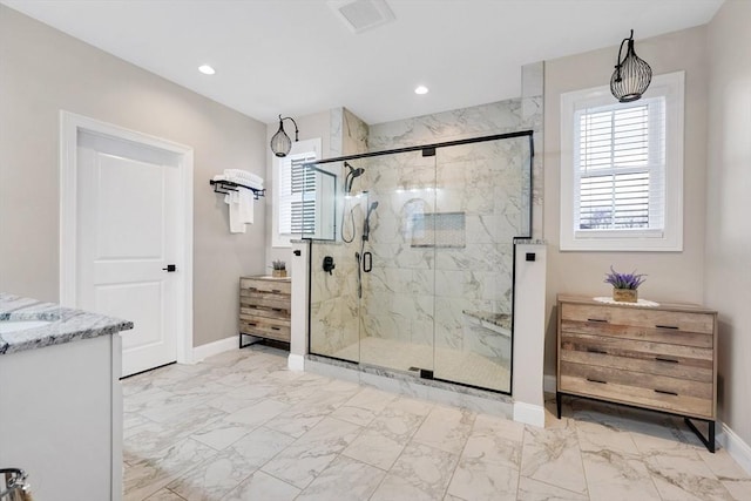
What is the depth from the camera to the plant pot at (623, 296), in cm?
221.9
